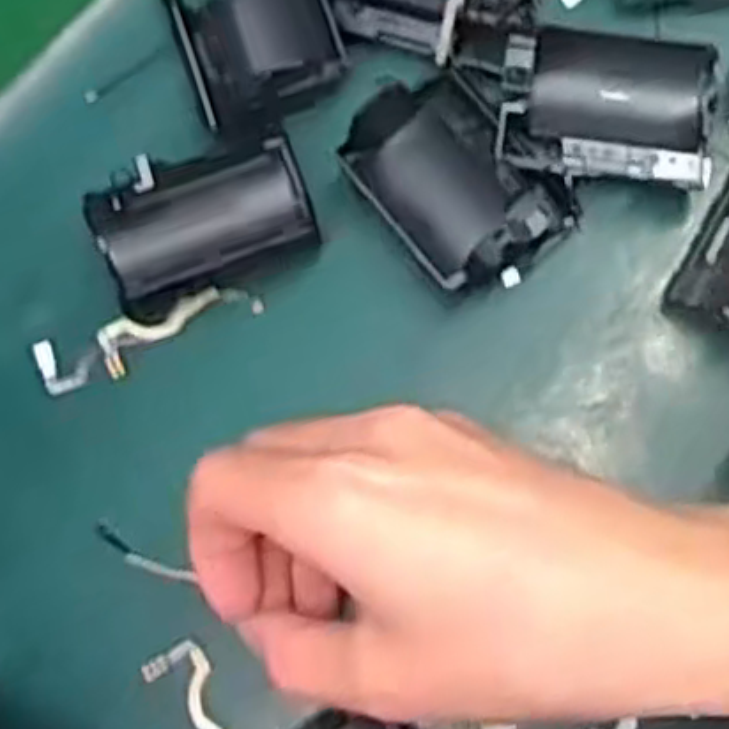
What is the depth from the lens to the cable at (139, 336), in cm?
39.9
